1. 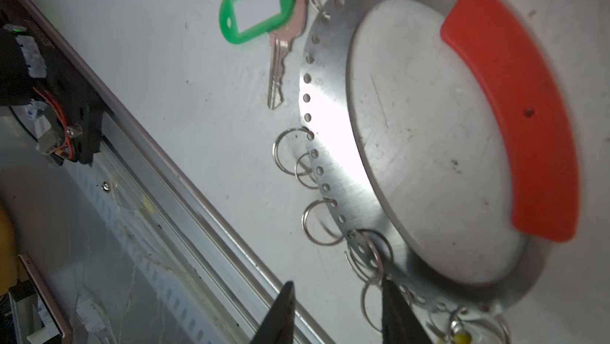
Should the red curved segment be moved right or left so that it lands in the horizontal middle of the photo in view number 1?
Left.

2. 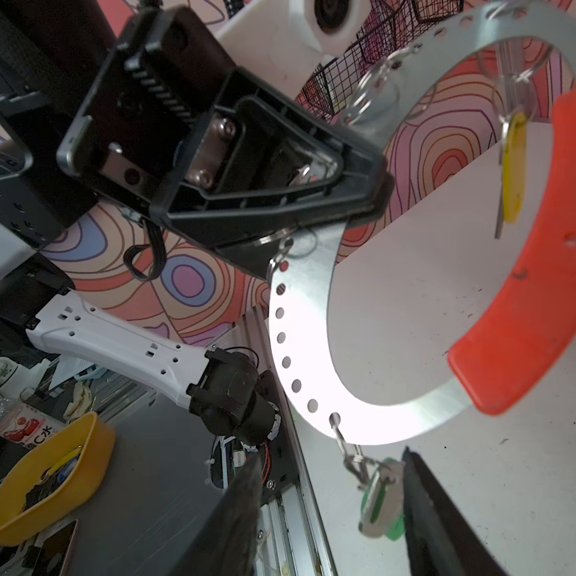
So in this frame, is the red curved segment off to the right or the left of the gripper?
Right.

